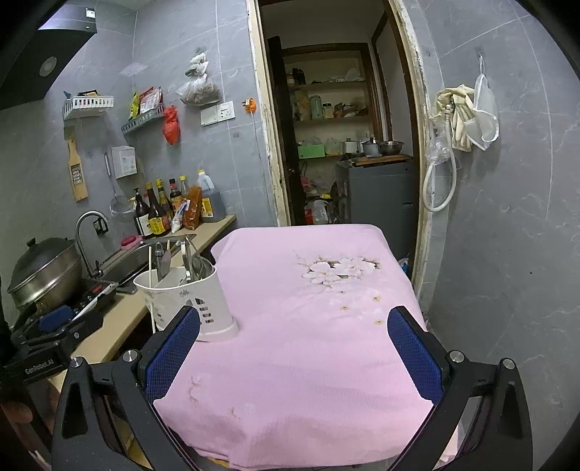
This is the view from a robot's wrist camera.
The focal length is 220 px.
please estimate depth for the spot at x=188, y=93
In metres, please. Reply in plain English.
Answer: The spot at x=188, y=93 lies at roughly 0.739 metres from the camera.
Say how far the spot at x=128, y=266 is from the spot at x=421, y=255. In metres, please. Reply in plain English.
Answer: The vector from the spot at x=128, y=266 to the spot at x=421, y=255 has a length of 1.444 metres.
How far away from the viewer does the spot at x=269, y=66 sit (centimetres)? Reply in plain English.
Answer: The distance between the lens and the spot at x=269, y=66 is 82.1 centimetres.
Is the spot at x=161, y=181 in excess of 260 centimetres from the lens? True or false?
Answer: false
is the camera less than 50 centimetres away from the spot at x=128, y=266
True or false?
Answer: false
